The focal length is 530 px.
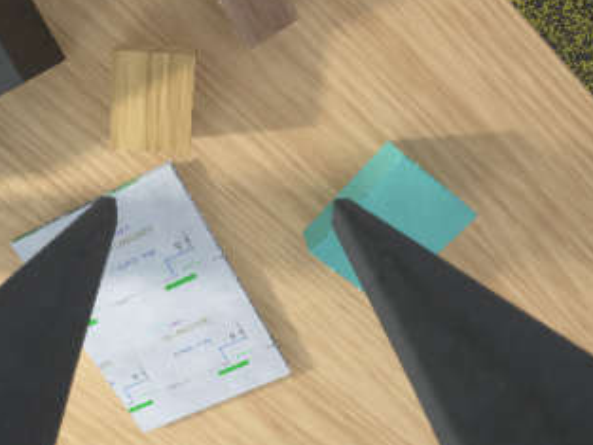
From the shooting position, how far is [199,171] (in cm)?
38.3

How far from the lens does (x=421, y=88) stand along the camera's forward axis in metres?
0.383

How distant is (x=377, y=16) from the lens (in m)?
0.356

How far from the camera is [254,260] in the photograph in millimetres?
421

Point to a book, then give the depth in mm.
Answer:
(169, 305), 417 mm

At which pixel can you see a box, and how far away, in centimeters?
[396, 203], 38.1 centimeters
